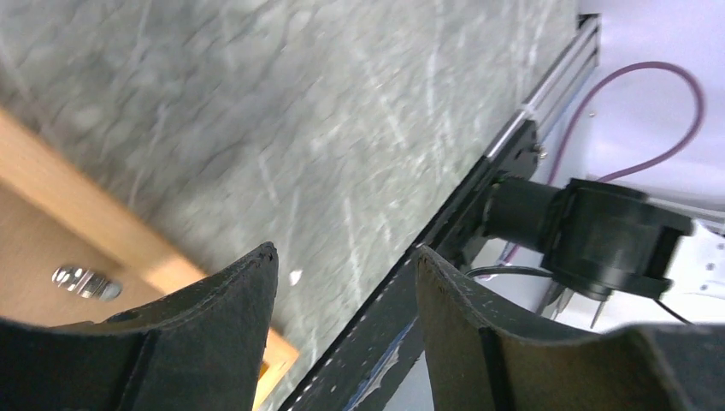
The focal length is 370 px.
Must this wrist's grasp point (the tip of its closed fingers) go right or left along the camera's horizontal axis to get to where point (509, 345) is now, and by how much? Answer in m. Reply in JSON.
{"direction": "right", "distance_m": 0.028}

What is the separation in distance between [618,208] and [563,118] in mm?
239

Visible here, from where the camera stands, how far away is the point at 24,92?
0.12 m

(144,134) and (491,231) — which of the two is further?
(491,231)

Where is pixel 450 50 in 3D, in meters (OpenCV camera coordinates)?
(0.066, -0.116, 0.271)

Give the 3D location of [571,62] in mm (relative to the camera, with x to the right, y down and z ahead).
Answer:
(249, -173, 434)

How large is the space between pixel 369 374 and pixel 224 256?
0.19 metres

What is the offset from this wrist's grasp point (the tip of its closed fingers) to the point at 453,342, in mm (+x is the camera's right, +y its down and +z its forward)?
(28, 14, -62)

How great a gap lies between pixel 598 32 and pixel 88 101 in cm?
55.1

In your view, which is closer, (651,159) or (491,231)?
(491,231)

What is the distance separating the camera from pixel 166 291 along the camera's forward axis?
0.15 meters

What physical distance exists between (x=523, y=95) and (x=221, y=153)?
320mm

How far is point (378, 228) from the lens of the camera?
0.27 metres

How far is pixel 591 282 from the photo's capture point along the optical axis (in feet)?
0.92

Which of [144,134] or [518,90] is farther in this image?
[518,90]

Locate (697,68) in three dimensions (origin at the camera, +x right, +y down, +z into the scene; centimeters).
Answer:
(39.0, -16.1, 42.5)

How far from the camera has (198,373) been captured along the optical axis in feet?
0.26

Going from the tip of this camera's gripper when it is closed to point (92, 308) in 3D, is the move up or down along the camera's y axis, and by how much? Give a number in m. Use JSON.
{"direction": "down", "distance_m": 0.022}

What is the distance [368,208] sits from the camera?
257 mm

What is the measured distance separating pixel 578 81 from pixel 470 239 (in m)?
0.28

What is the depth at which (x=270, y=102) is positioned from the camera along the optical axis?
18.2 centimetres

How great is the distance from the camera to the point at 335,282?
0.26 m

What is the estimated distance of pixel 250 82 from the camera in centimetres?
17.3

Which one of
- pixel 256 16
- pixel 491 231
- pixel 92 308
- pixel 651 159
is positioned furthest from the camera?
pixel 651 159

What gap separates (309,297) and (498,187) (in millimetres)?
211

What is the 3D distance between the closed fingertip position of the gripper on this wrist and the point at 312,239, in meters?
0.08

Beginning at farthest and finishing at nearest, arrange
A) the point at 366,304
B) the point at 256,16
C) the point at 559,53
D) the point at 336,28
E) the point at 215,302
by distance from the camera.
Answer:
the point at 559,53
the point at 366,304
the point at 336,28
the point at 256,16
the point at 215,302
